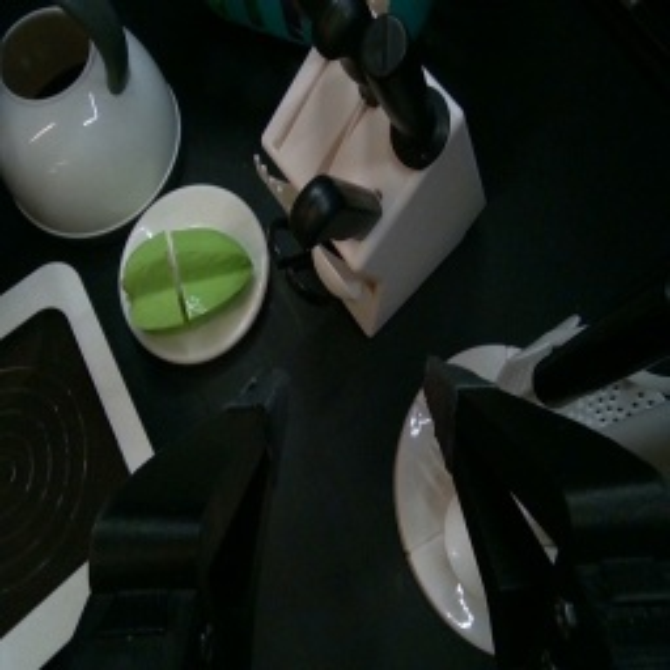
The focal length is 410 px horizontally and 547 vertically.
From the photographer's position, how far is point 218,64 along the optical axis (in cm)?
34.4

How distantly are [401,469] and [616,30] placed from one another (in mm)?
323

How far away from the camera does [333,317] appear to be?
0.945 ft

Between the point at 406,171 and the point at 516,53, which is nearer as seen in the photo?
the point at 406,171

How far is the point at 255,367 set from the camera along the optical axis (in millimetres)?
281

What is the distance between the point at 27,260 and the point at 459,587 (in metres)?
0.347

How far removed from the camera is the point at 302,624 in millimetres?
239

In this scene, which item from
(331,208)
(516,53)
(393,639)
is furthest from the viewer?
(516,53)

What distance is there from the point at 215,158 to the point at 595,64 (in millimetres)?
309

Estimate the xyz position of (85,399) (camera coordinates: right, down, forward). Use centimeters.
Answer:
(-16.6, 3.1, 27.1)

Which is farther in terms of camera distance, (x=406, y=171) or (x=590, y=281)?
(x=590, y=281)

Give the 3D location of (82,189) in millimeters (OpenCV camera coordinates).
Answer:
(-173, -76, 280)

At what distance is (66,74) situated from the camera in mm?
320

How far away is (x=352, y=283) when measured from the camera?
0.225 m

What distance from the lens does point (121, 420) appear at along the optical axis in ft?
0.871

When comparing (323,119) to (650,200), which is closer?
(323,119)

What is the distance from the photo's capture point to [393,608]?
0.785 feet

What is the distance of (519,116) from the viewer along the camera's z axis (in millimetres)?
320

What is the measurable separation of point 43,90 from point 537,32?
39.7cm

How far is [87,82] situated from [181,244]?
0.097m

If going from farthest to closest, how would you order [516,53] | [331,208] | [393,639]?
1. [516,53]
2. [393,639]
3. [331,208]

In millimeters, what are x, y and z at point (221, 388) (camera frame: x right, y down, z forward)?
(-77, 27, 278)

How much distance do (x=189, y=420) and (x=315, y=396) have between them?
84mm
